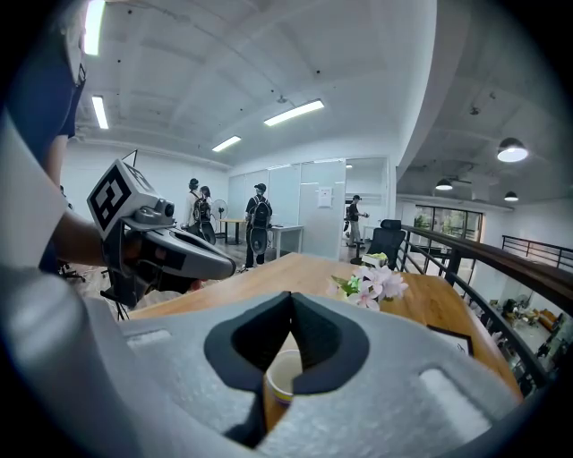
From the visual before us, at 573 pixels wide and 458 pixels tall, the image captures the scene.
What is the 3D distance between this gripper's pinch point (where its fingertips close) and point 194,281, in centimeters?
12.8

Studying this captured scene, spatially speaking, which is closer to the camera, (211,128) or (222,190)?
(211,128)

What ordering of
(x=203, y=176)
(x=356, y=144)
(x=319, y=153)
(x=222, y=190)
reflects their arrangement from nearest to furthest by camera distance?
(x=356, y=144) < (x=319, y=153) < (x=203, y=176) < (x=222, y=190)

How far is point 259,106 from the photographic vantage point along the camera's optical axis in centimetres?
260.2

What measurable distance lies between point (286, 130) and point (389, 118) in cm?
261.3

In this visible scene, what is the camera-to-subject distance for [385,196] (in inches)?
101.93

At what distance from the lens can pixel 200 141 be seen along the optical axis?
12.470 feet

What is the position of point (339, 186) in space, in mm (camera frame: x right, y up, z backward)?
(1135, 872, -2908)

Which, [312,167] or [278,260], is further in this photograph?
[312,167]

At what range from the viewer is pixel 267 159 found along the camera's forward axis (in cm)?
393.9

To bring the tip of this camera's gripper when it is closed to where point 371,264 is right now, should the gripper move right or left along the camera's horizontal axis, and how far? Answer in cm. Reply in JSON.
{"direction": "right", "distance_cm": 107.3}

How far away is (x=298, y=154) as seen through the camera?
3.364m

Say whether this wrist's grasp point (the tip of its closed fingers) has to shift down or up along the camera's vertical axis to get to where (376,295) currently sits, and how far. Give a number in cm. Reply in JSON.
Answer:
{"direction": "down", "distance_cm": 10.5}

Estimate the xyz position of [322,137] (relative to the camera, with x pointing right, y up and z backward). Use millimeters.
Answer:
(823, 2195, -2990)

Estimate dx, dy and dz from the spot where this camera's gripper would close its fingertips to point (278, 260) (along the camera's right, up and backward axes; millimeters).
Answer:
(-63, -177, -733)

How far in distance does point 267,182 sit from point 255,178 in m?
0.548

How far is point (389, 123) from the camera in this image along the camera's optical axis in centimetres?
213.9

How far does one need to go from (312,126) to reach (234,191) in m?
3.484

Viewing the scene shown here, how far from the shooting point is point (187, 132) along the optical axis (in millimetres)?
3291

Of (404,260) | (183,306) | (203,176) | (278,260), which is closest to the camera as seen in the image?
(183,306)

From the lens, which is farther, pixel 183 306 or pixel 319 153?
pixel 319 153

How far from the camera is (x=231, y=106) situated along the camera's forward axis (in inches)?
101.62

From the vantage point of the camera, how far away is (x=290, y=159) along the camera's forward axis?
3499 millimetres

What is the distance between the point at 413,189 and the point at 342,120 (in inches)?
145.81

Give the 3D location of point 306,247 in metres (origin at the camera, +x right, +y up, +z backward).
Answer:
(0.424, -0.572, -3.363)

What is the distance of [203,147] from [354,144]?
183.13 inches

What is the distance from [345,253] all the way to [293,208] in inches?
74.20
